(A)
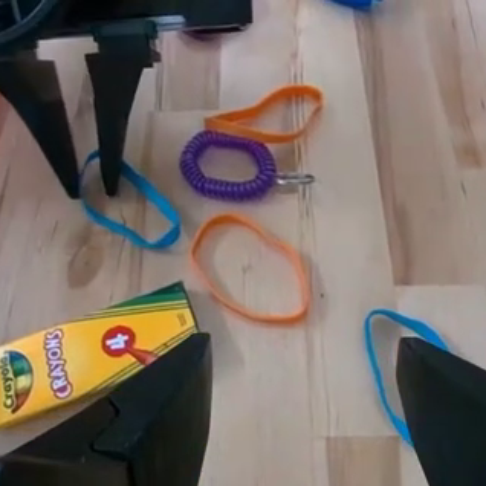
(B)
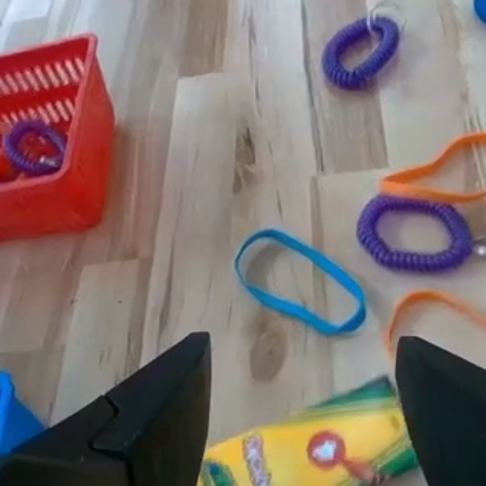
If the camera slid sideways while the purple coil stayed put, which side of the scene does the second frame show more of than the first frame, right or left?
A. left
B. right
A
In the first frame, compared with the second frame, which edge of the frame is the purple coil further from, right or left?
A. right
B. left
A
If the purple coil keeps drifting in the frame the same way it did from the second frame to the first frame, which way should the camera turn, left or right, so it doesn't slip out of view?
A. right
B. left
B
